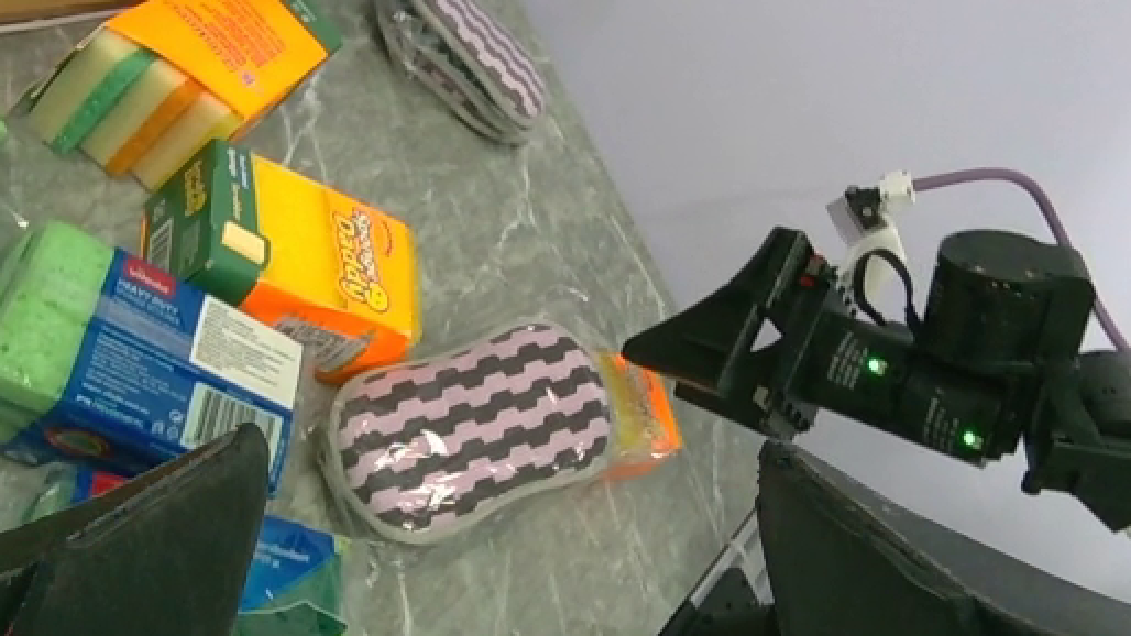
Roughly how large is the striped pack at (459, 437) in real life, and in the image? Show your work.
Physical size ≈ 15.5 cm
Endpoints: (329, 481), (605, 390)
Apparent size = √((605 − 329)² + (481 − 390)²) = 291 px
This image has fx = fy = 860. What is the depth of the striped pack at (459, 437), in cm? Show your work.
Depth = focal length × physical size ÷ apparent size = 860 × 15.5 ÷ 291 = 45.8 cm
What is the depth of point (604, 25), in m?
0.866
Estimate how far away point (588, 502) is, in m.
0.616
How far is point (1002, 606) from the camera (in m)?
0.079
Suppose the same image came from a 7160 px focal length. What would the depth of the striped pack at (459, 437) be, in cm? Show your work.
Depth = focal length × physical size ÷ apparent size = 7160 × 15.5 ÷ 291 = 381.4 cm
